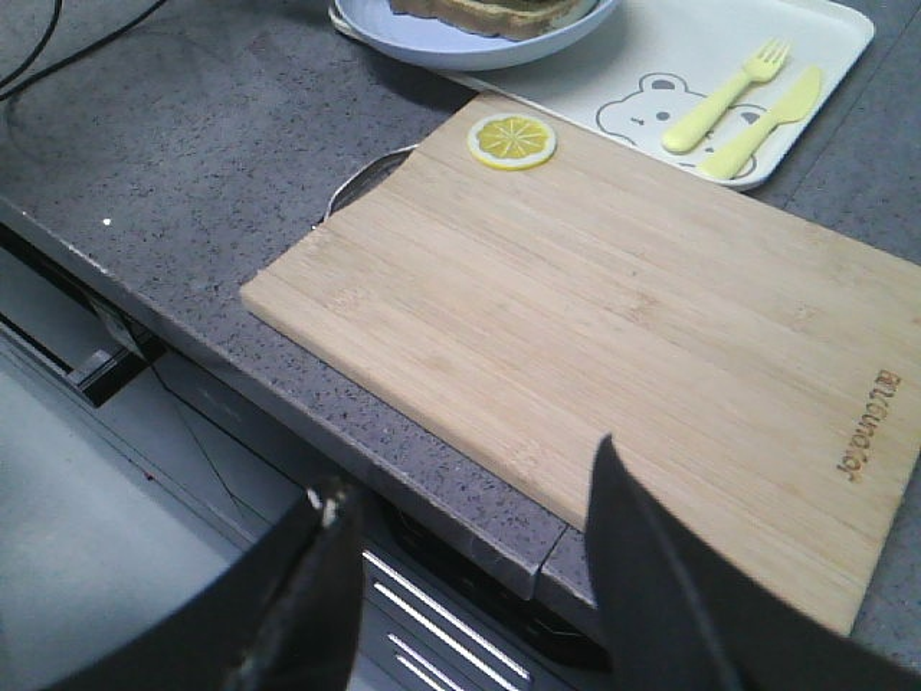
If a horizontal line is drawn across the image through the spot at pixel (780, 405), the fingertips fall below it.
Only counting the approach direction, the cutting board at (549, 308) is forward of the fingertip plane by 263 millimeters.
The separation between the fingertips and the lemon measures 380 millimeters.
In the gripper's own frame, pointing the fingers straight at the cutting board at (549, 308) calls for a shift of 45 millimeters right and 52 millimeters down.
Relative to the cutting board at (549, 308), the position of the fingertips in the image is lower.
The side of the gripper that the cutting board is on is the right.
